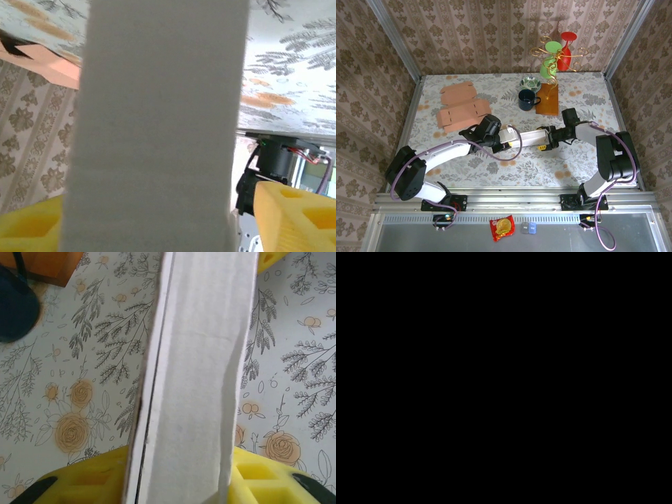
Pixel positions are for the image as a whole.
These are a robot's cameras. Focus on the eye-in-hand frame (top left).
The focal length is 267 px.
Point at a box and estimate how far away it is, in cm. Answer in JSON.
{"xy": [163, 107], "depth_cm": 5.2}
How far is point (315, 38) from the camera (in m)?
0.102
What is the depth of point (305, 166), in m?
0.732
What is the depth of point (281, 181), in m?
0.493
